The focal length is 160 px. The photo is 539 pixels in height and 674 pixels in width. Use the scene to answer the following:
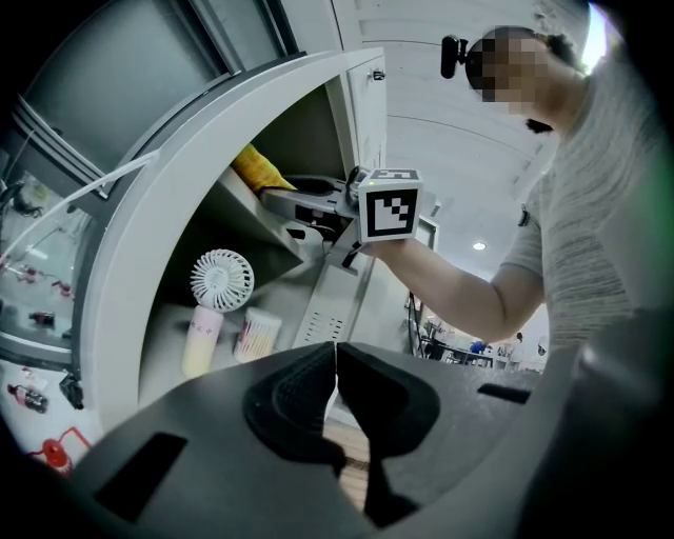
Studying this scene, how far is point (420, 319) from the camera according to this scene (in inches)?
13.02

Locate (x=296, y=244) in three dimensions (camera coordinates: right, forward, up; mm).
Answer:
(-78, 301, 46)

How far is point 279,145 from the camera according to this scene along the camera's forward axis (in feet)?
1.12

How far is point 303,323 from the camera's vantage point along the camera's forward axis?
30.2cm

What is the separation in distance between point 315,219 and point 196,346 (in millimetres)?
187

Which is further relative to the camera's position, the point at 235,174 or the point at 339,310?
the point at 339,310

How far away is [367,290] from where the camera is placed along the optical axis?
0.32 meters

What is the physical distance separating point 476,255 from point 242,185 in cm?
375.0

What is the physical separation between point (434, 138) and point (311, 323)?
207.0 centimetres

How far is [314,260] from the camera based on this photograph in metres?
0.35

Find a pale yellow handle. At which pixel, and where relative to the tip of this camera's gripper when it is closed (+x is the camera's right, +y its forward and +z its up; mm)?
[200, 347], offset (-134, 2, -21)

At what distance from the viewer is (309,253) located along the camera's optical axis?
35.6 cm

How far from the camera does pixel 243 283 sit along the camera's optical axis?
146 millimetres

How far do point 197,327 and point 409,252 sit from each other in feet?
0.88

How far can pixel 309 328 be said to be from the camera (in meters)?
0.30

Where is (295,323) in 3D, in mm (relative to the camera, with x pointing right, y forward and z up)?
(-85, 311, -114)

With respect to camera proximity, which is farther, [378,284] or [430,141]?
[430,141]

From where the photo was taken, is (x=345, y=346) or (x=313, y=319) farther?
(x=313, y=319)
